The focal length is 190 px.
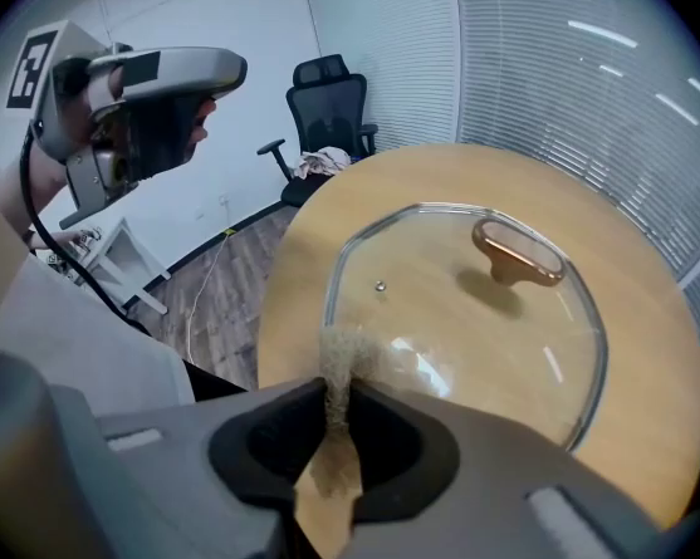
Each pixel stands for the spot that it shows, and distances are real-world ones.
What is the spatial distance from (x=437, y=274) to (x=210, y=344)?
1.307 m

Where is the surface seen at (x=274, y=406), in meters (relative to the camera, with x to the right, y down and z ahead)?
(-0.032, 0.054, 0.068)

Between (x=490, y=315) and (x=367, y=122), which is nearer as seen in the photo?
(x=490, y=315)

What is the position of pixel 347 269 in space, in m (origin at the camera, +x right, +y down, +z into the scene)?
(-0.003, -0.011, 0.203)

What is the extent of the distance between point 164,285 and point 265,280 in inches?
49.62

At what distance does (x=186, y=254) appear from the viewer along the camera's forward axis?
1.535 m

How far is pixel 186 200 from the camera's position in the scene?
1.301 metres

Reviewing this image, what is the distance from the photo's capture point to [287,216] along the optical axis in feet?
5.805

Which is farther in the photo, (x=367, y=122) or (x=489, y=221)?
(x=367, y=122)

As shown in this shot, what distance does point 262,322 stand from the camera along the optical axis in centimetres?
17.7

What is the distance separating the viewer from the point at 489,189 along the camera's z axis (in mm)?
304

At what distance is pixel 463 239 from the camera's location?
8.51 inches

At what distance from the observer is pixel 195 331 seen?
105.0 centimetres

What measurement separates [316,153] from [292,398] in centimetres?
135.5

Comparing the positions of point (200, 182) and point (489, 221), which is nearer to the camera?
point (489, 221)

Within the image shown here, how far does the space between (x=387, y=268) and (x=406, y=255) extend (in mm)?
29

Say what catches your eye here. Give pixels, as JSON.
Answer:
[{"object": "glass pot lid", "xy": [465, 318]}, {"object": "round table", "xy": [660, 361]}]

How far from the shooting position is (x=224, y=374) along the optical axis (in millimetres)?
852
